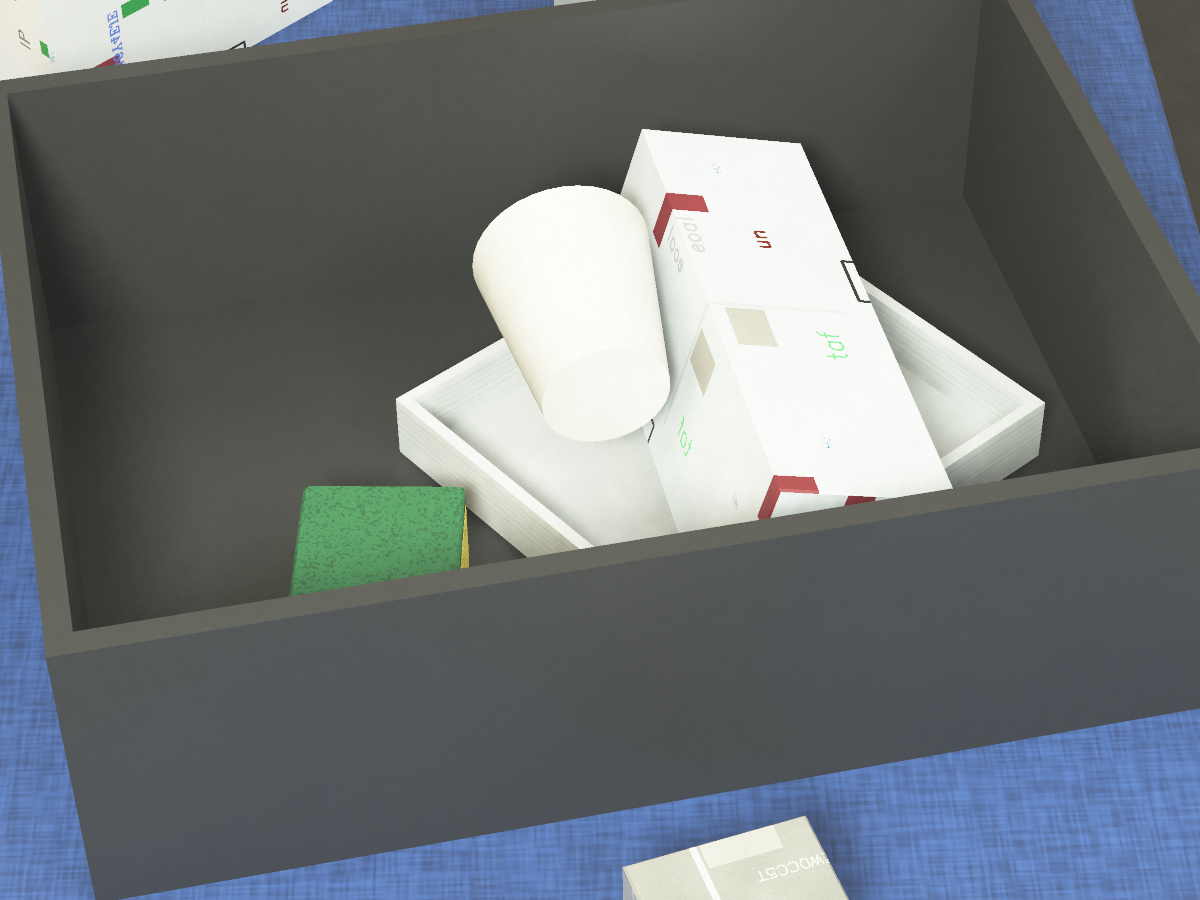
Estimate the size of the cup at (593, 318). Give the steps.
True size ≈ 9.3 cm
Edges: (532, 195), (645, 422)
Apparent size = √((645 - 532)² + (422 - 195)²) = 254 px
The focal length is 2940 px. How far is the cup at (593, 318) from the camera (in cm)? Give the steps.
Distance = focal length · true size / apparent size = 2940 · 9.3 / 254 = 107.6 cm
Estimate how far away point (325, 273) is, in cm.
119.0
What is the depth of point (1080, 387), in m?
1.122
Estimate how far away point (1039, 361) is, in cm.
115.9
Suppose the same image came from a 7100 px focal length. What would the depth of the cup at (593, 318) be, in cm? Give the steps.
Distance = focal length · true size / apparent size = 7100 · 9.3 / 254 = 260.0 cm
